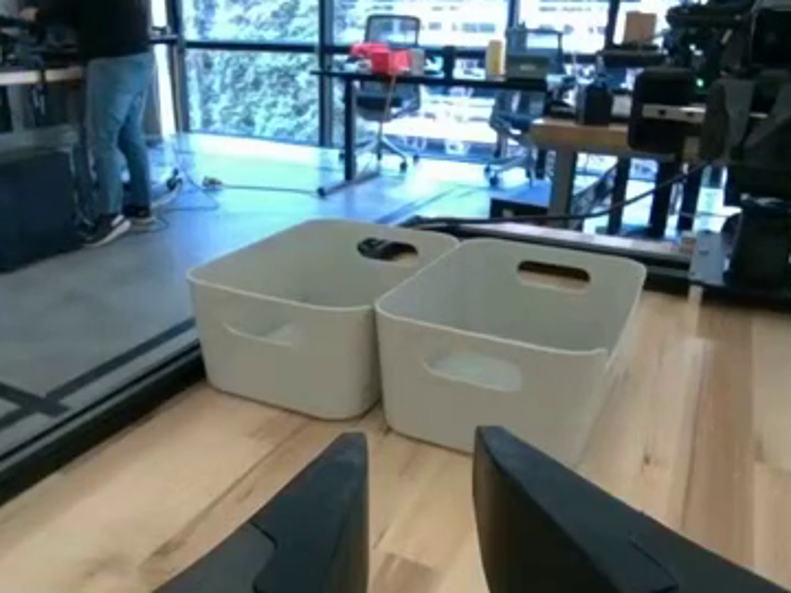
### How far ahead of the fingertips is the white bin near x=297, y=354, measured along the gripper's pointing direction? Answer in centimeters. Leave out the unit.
32.1

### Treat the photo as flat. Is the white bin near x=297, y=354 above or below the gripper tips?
above

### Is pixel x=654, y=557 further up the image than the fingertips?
no

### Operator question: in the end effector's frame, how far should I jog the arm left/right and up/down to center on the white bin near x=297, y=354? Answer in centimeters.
4.6 to the left, 10.8 down

